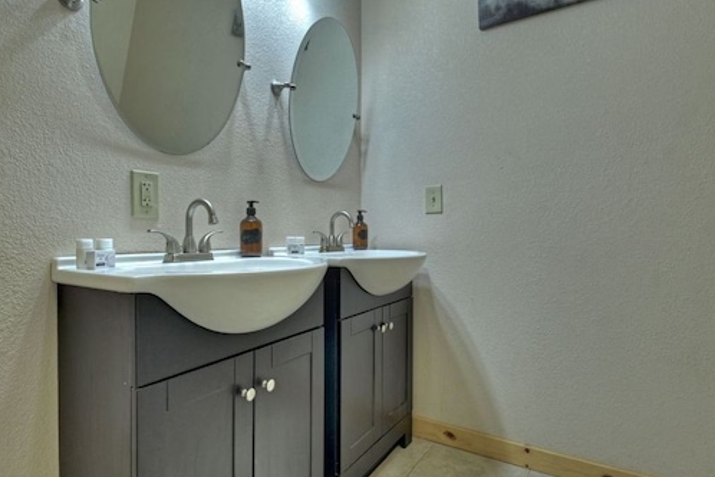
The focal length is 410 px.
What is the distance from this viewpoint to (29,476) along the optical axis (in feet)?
2.69

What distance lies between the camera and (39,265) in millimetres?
828

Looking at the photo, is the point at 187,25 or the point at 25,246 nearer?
the point at 25,246

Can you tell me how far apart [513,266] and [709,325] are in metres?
0.57

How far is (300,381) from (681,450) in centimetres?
122

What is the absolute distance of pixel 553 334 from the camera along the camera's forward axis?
4.90ft

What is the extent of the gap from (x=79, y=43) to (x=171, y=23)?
292 millimetres

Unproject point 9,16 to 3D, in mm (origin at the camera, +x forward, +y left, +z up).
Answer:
(786, 699, 444)

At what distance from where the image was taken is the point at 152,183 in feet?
3.44

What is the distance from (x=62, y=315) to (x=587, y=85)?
1.68 metres

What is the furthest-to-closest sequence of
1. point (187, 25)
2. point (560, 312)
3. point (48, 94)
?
1. point (560, 312)
2. point (187, 25)
3. point (48, 94)

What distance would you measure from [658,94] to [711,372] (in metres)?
0.87

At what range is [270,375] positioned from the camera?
963 millimetres

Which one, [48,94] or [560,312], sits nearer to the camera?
[48,94]

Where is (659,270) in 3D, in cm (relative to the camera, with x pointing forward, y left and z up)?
(134, -95, -10)

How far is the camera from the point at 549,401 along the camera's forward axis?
151 cm

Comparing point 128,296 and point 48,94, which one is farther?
point 48,94

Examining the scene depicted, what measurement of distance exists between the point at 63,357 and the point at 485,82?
1602 mm

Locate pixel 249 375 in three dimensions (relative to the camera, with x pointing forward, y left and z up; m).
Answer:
(0.91, 0.25, -0.31)

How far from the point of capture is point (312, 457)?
1106mm

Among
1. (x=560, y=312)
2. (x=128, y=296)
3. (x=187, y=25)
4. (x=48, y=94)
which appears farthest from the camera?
(x=560, y=312)

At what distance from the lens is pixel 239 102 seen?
1.32 m

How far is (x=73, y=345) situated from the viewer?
0.82 metres
